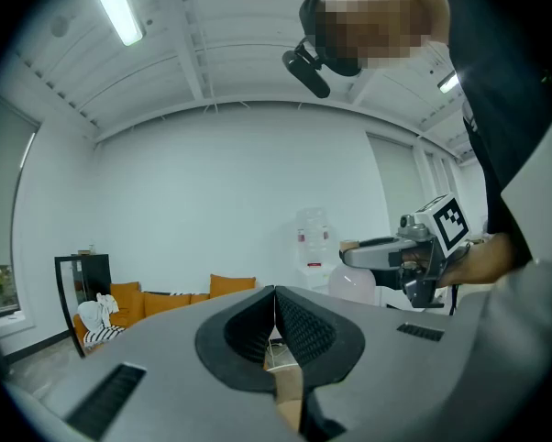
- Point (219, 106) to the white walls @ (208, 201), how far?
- 1.39 m
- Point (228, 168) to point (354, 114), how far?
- 2.22 m
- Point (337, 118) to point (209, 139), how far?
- 1.85 m
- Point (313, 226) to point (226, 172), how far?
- 1.07 m
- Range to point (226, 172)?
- 1.43 m
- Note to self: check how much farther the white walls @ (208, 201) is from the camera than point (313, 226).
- 0.20 m
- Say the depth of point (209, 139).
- 1.45 m
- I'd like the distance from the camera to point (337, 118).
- 1.72 m
